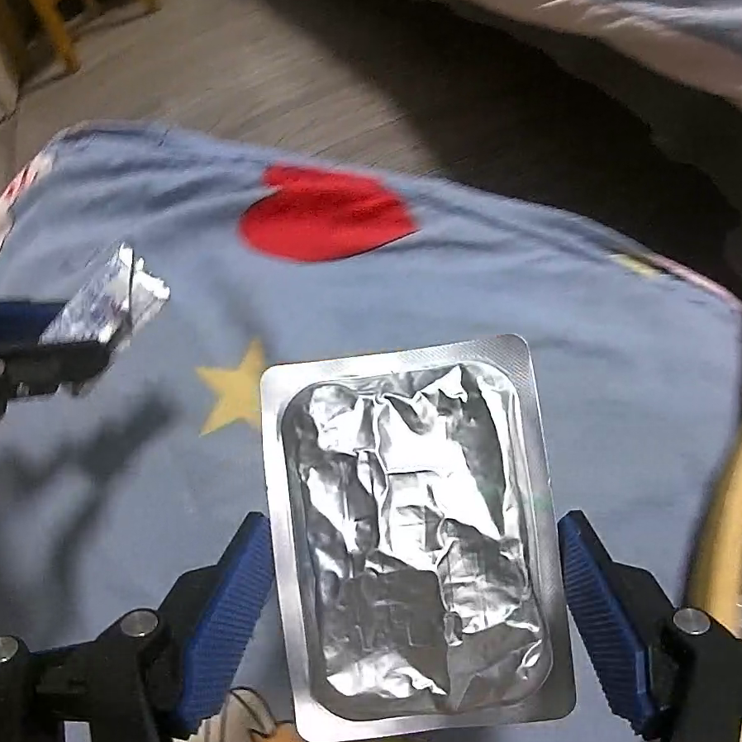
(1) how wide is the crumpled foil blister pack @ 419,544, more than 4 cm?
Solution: yes
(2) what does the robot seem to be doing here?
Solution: it seems to be handling a shiny silver pack over a printed cloth.
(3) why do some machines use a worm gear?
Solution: it gives a big speed reduction and lots of torque in a small space.
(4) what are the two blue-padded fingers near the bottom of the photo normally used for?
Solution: gripping and holding things
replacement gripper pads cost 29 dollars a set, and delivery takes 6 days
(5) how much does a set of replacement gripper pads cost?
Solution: 29 dollars
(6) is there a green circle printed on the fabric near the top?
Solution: no, it's a red shape
